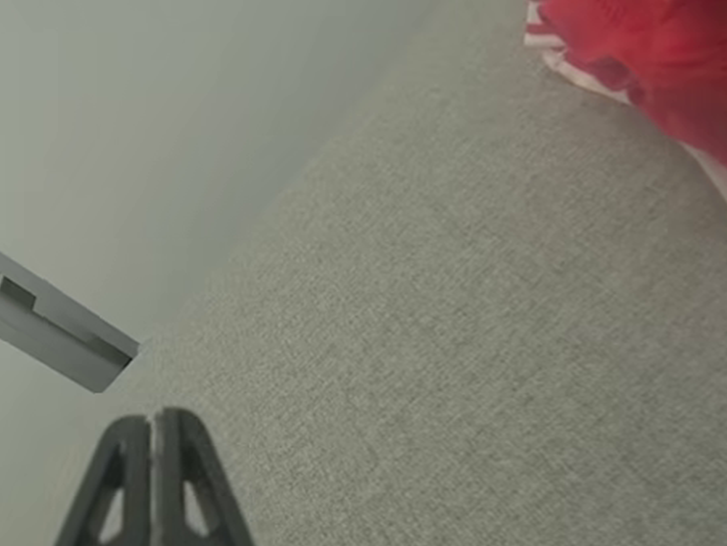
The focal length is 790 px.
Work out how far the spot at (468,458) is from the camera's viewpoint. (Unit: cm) I'd say 22.4 centimeters.
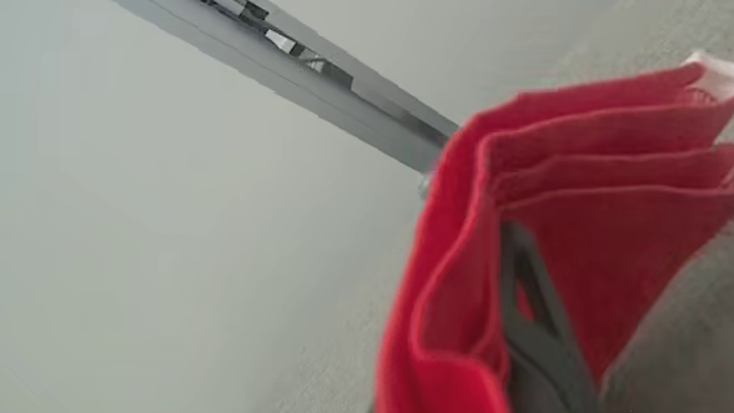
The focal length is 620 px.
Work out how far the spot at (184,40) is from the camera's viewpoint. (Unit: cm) I'd say 60.9 centimeters.
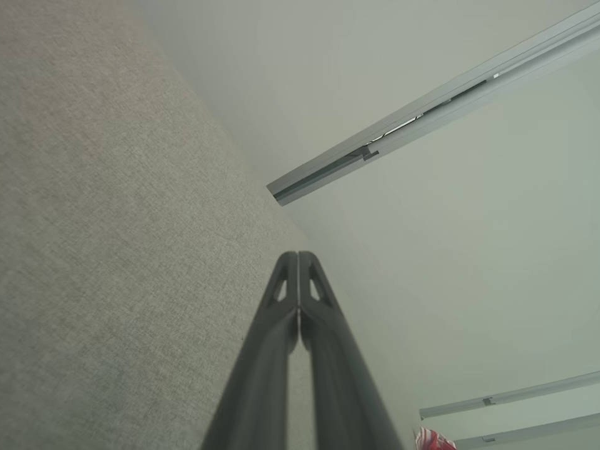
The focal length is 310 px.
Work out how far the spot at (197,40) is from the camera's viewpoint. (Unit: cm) I'd say 59.1 centimeters.
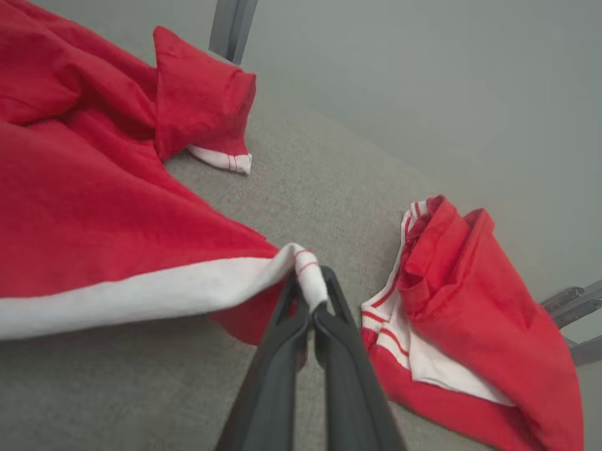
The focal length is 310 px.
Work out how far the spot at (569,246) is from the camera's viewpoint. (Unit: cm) I'd say 68.7 centimeters.
